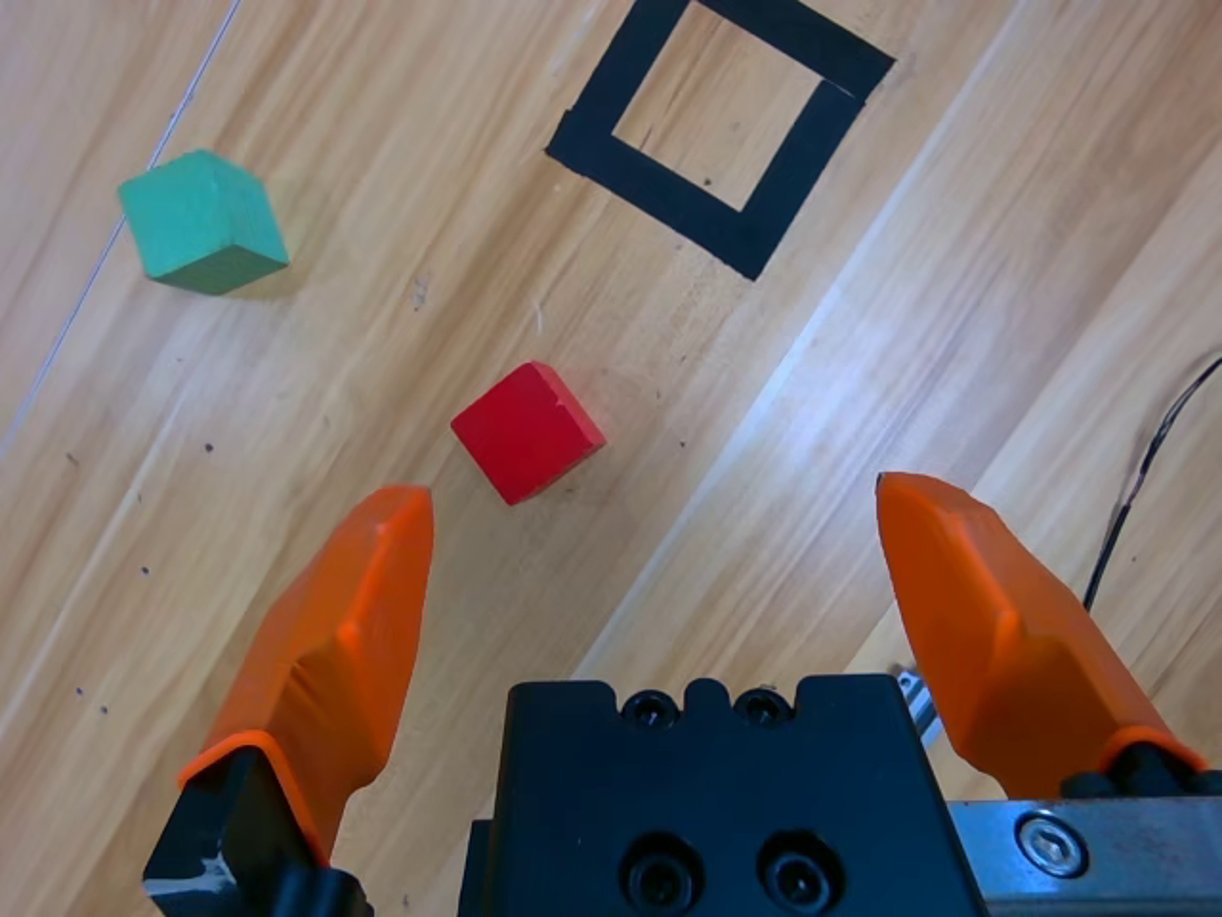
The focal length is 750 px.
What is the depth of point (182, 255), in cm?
29.3
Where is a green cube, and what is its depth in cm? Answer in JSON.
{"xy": [201, 218], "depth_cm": 29.1}
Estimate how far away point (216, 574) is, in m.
0.344
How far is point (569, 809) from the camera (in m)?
0.069
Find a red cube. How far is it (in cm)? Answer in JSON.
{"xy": [527, 430], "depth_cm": 28.0}
